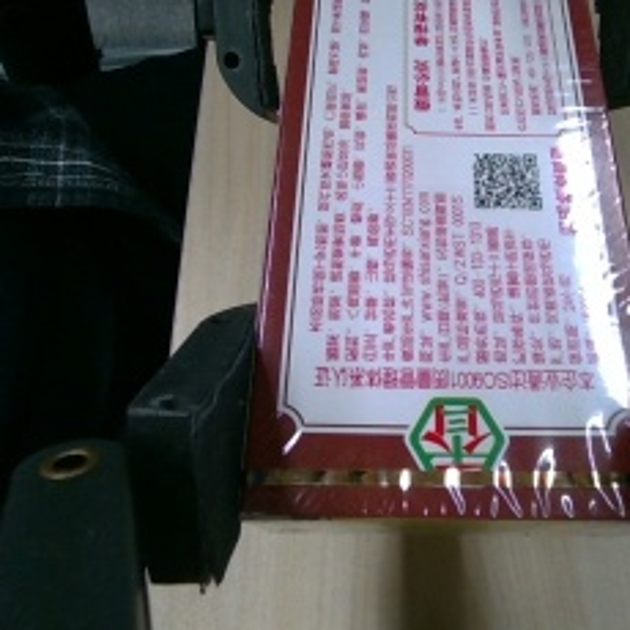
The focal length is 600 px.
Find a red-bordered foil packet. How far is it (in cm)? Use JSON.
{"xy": [453, 404], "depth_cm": 7.3}
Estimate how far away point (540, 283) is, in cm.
8.0
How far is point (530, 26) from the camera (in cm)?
10.3
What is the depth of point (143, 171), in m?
0.259
